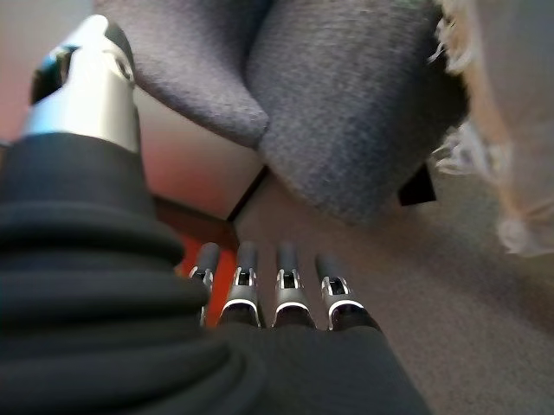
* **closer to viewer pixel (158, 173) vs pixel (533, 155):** Pixel (533, 155)
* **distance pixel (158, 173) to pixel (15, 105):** 43.2 cm
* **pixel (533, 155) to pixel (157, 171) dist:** 95.3 cm
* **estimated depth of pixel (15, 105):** 71.9 cm
